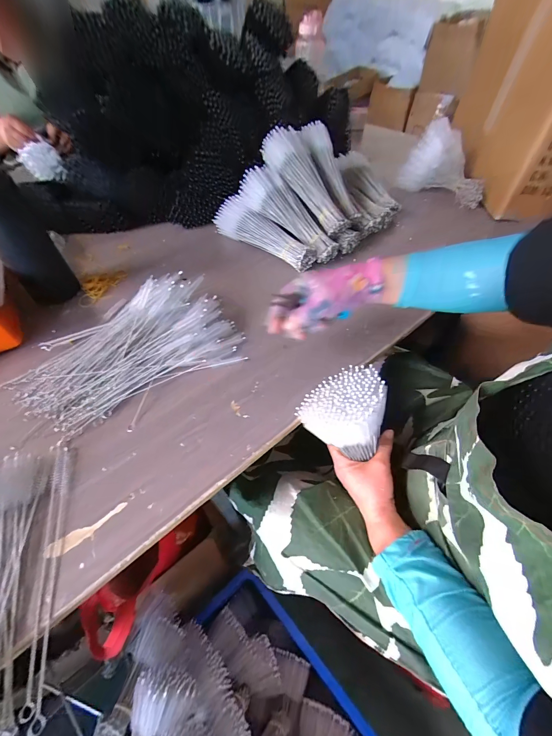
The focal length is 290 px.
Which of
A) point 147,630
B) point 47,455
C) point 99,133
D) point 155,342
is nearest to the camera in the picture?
point 47,455

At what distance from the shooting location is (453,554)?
31.9cm

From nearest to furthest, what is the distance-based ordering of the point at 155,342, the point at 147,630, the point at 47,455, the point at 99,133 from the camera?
the point at 47,455
the point at 155,342
the point at 147,630
the point at 99,133

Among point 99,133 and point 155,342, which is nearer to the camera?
point 155,342

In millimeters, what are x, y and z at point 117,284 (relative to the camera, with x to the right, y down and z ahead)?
(-313, -166, 572)

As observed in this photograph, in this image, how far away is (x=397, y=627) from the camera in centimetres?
32.5

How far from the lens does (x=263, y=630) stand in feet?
2.075

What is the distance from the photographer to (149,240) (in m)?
0.667

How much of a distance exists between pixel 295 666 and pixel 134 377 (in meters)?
0.636

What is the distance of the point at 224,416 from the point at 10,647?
10.87 inches

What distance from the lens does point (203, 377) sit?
1.395 ft

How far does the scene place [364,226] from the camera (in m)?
0.630

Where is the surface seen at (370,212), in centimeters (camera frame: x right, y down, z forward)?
(21.3, -35.2, 65.4)

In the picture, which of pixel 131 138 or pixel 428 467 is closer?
pixel 428 467

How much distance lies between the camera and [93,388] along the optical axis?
0.399 meters

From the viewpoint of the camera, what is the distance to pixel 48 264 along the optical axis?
0.506 meters

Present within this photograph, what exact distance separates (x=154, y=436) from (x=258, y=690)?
54.0cm

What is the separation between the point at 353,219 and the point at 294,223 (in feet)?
0.417

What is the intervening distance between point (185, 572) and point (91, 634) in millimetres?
181

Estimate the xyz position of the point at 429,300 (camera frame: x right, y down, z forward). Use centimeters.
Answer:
(19.5, -8.7, 36.9)

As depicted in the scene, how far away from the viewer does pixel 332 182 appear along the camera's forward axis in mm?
654

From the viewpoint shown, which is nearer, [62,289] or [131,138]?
[62,289]

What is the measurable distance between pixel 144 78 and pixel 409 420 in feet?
2.837
